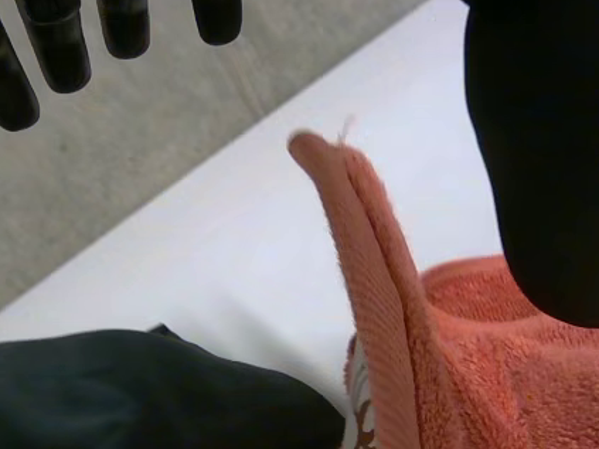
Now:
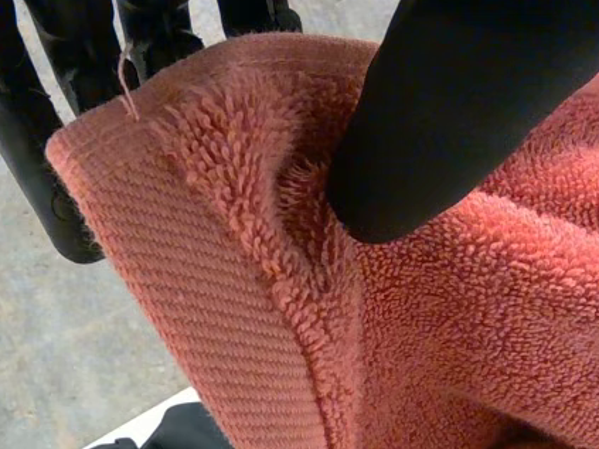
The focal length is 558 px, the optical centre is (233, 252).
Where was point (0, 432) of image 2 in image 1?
out of view
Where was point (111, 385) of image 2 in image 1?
out of view
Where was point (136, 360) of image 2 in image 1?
out of view
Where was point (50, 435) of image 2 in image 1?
out of view
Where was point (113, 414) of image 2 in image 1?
out of view
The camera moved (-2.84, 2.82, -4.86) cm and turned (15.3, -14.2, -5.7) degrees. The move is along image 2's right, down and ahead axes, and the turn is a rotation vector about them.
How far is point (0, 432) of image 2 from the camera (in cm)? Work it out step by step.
Same point in image 1: out of view, so can't triangulate
Depth by eye ≈ 59.9 cm
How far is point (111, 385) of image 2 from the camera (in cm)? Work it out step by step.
Same point in image 1: out of view, so can't triangulate
Depth by eye ≈ 60.7 cm
